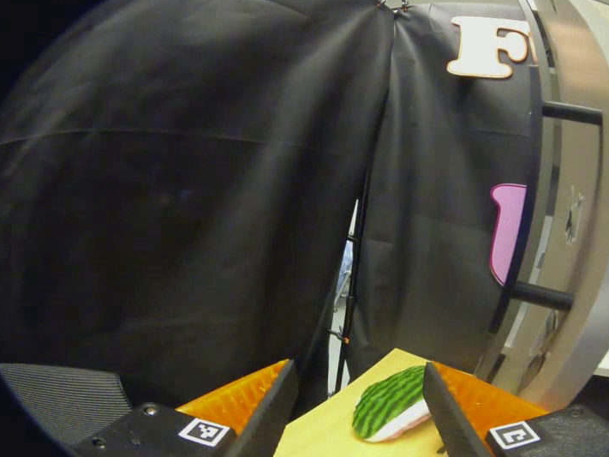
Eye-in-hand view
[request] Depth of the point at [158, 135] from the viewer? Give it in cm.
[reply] Its depth is about 33.8 centimeters.
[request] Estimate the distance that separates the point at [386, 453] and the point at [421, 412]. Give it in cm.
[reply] It comes to 12.0 centimeters.
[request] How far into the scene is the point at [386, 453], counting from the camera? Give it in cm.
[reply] About 30.8 centimeters from the camera.
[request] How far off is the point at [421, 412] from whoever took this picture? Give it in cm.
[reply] That's 32.2 centimeters.
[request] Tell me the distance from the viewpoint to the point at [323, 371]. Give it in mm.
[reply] Around 674 millimeters.
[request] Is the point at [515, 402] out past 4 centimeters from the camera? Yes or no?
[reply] Yes
